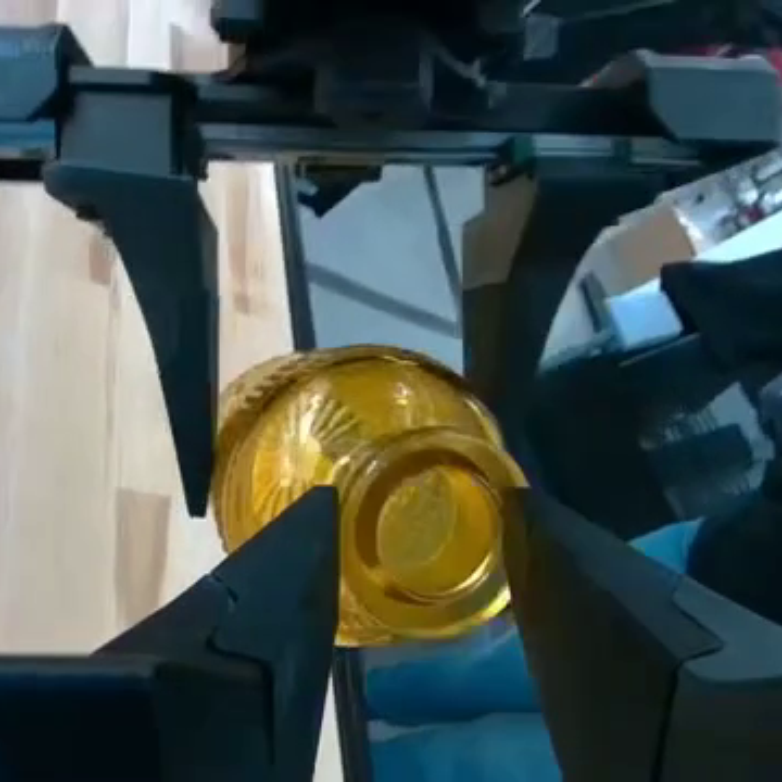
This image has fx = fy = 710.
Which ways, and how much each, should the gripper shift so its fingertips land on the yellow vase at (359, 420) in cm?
1.2 to the left, 0.8 up, 2.2 forward

